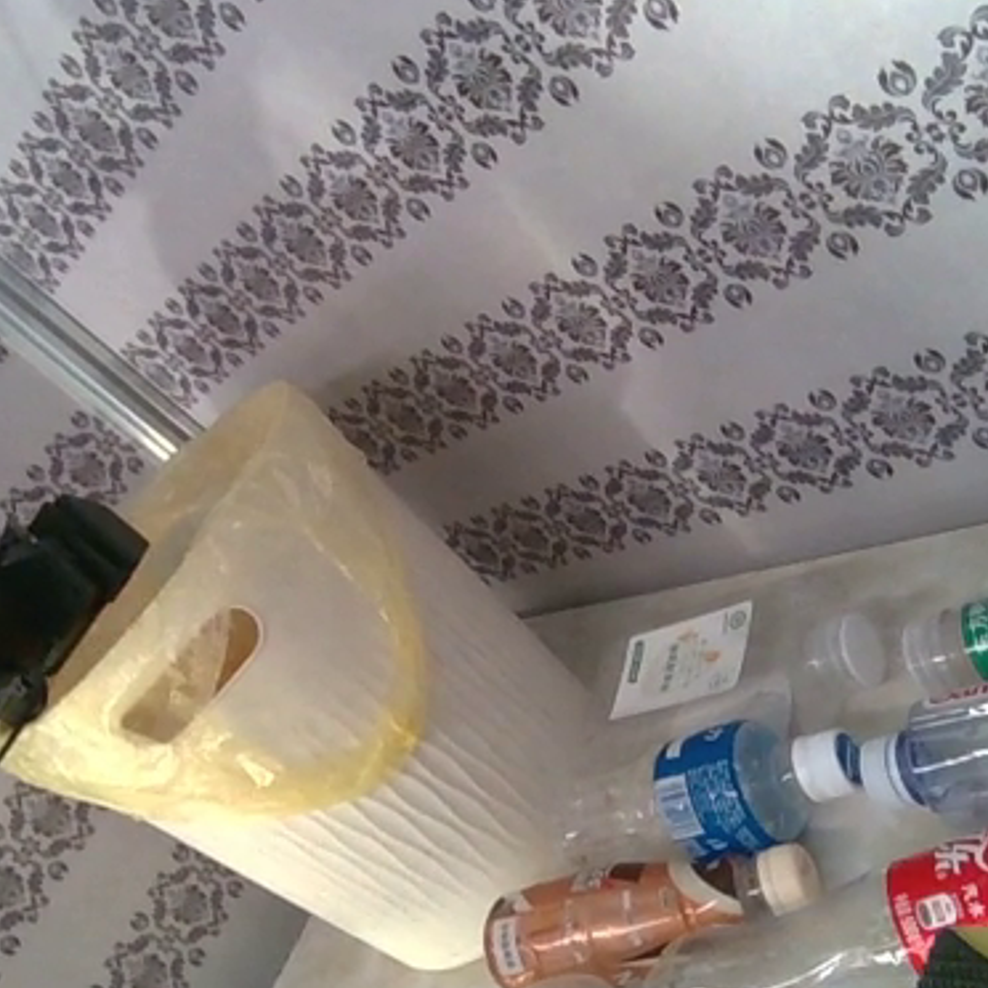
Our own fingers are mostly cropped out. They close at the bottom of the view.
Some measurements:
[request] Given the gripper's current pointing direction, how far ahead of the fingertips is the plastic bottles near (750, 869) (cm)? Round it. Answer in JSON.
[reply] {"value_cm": 31}
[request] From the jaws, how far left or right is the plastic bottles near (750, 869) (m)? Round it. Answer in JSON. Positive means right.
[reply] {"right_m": 0.16}
